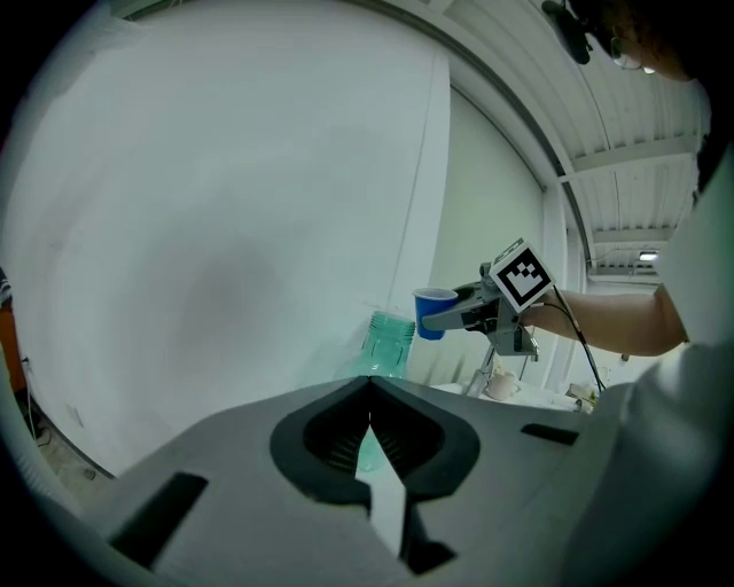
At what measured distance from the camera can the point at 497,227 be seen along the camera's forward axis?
2.474 ft

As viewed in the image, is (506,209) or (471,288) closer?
(471,288)

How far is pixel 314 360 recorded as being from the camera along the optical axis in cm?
30.5

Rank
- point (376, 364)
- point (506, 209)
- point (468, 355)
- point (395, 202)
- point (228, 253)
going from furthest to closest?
point (506, 209) → point (468, 355) → point (395, 202) → point (228, 253) → point (376, 364)

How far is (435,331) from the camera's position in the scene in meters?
0.262

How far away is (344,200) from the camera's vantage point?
0.311 m

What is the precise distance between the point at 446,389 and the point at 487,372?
0.448ft

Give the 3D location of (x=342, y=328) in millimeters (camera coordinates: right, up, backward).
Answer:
(-48, -70, -322)

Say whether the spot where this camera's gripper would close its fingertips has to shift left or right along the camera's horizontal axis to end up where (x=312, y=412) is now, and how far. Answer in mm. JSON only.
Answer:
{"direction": "left", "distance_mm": 31}

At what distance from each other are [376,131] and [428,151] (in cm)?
15.2

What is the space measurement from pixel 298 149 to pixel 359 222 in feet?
0.644

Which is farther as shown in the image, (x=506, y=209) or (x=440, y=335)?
(x=506, y=209)

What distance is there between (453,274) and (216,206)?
2.378ft

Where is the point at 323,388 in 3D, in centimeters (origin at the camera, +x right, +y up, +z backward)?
(-2.5, -5.5, -8.9)

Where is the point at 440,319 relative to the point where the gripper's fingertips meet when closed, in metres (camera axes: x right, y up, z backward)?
(0.098, 0.014, -0.128)

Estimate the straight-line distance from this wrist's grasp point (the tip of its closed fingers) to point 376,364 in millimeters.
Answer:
114

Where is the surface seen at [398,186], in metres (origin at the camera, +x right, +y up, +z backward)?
(0.069, 0.238, -0.350)

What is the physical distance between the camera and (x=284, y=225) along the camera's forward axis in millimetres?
276

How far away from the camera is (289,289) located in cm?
28.6

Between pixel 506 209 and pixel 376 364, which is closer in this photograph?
pixel 376 364

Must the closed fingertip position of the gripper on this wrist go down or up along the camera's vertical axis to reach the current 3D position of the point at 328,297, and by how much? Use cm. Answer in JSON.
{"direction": "up", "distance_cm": 4.3}

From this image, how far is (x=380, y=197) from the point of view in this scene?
336 mm

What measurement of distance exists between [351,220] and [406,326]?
222mm

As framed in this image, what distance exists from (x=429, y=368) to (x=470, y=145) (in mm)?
1135

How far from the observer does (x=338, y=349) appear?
32.2 centimetres

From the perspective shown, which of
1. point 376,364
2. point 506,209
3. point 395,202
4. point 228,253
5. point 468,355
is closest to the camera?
point 376,364

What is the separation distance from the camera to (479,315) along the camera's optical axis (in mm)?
208
